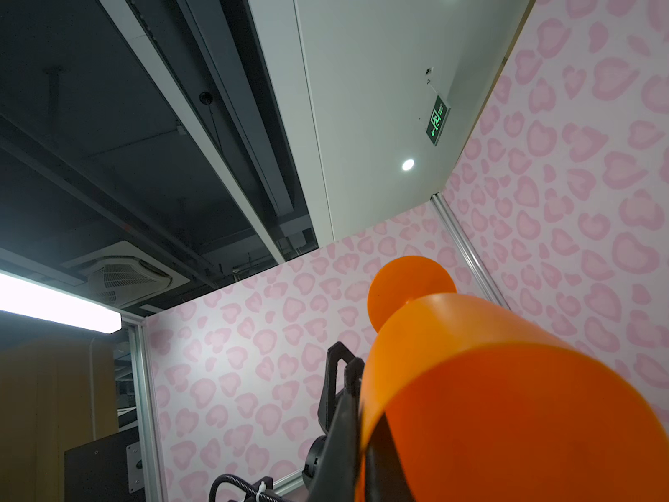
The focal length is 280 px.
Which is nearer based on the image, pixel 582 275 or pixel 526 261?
pixel 582 275

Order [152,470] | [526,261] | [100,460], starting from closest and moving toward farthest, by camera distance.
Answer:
1. [526,261]
2. [152,470]
3. [100,460]

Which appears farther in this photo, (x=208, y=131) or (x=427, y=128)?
(x=427, y=128)

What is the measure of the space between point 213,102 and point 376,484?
2.811 m

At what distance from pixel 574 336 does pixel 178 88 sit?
185.4 centimetres

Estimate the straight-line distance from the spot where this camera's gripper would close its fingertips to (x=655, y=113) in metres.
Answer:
0.581

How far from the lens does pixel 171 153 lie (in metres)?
2.690

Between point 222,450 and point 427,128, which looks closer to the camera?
point 222,450

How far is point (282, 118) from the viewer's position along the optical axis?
1867 millimetres

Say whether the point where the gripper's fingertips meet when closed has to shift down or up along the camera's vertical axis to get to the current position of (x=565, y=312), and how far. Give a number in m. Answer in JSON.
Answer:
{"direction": "down", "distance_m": 0.084}

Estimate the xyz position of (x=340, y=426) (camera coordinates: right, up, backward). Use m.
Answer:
(0.002, -0.046, -0.078)

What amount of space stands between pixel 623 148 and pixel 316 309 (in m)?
0.779

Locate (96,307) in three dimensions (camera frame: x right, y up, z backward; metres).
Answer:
(-0.563, -0.126, -0.719)

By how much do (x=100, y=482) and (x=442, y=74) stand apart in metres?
2.534

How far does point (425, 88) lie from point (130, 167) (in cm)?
259.2

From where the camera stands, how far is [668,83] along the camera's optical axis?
1.134 feet

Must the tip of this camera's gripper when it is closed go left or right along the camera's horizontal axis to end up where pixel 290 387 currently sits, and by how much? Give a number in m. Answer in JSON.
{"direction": "left", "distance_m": 0.128}

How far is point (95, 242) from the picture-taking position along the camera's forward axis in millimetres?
2329

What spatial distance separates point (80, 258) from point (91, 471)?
2008 millimetres

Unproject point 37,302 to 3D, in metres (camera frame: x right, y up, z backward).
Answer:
(-0.568, -0.092, -0.589)

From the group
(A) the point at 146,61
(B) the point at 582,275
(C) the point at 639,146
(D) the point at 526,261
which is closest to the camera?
(C) the point at 639,146

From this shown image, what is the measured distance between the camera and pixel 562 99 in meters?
0.487

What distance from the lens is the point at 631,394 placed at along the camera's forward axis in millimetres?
68

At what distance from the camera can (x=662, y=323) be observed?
16.92 inches

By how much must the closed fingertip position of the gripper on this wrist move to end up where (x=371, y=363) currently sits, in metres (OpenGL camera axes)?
(0.007, 0.012, -0.008)

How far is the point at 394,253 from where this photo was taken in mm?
939

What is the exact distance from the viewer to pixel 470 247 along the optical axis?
886 millimetres
